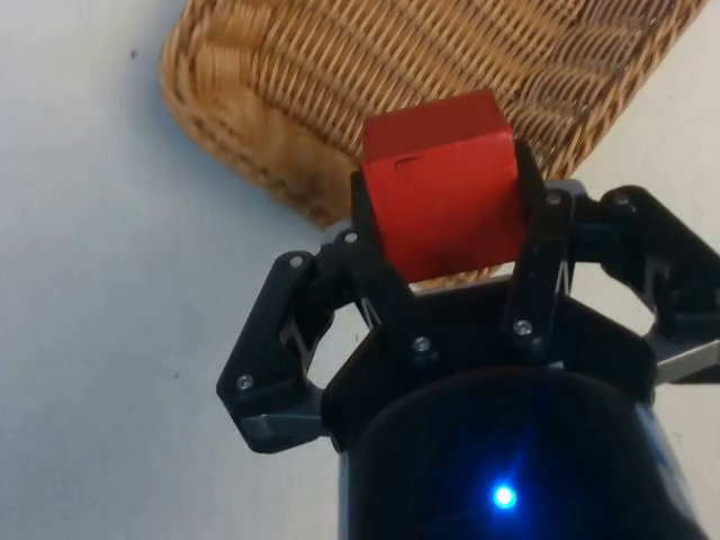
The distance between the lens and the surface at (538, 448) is 108 mm.
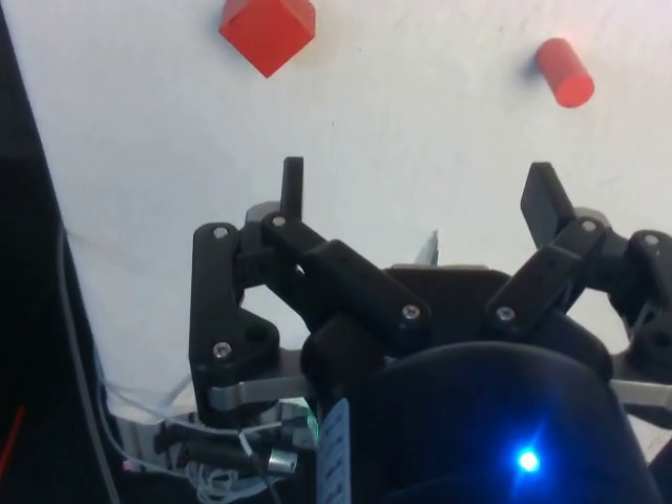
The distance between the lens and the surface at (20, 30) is 507 mm.
